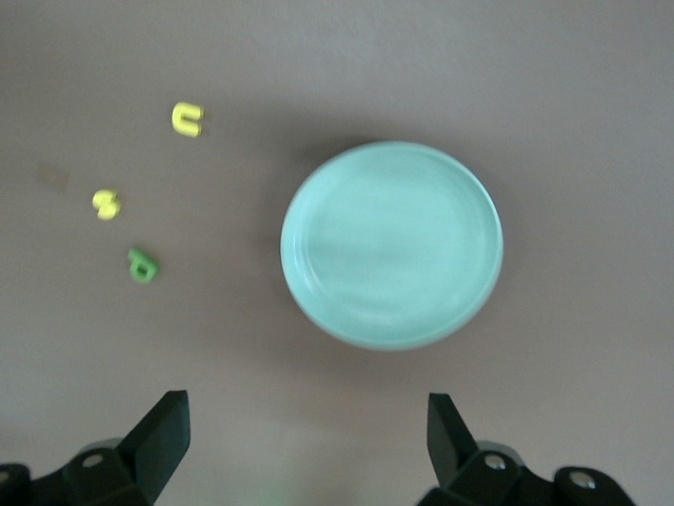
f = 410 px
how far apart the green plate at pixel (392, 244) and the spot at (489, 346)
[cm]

Around 15.9 centimetres, point to point.

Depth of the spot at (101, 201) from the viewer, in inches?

Maybe 15.2 inches.

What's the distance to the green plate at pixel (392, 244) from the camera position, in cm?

The camera is 38.6 centimetres from the green plate at pixel (392, 244).

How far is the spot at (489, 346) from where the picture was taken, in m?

That's 0.430 metres.

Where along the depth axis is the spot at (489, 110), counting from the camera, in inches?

Approximately 13.4 inches.

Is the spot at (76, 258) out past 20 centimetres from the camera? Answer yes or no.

Yes

